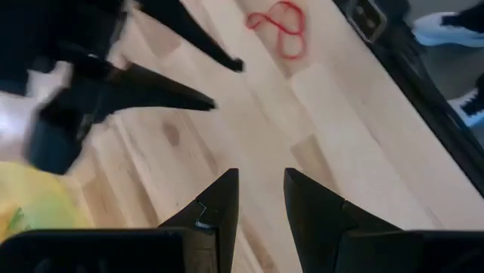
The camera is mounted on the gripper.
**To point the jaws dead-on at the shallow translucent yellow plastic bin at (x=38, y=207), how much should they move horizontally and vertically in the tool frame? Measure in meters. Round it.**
The in-plane displacement from the gripper axis to the shallow translucent yellow plastic bin at (x=38, y=207) amounts to 0.25 m to the left and 0.12 m down.

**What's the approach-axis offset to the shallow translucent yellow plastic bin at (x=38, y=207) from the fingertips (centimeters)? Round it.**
In the pointing direction, the distance still to close between the jaws and the shallow translucent yellow plastic bin at (x=38, y=207) is 14 cm.

